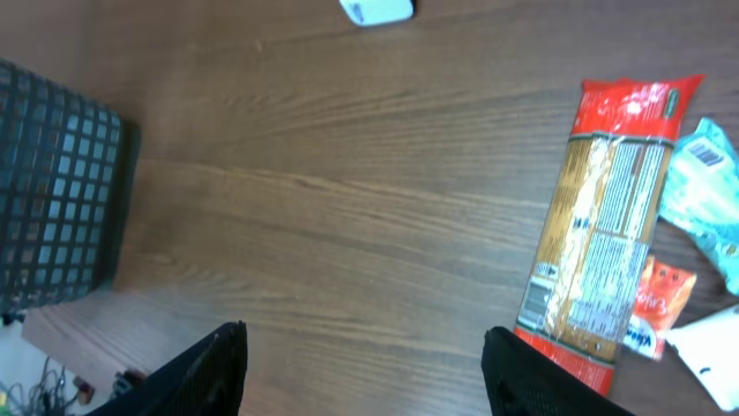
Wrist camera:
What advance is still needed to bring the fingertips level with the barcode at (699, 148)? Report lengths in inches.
Approx. 8.9 in

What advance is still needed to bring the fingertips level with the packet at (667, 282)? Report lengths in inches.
Approx. 6.7 in

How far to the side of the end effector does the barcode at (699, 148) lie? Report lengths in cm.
Right: 27.1 cm

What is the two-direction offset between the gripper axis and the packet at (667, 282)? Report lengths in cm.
Right: 23.6 cm / down: 10.4 cm

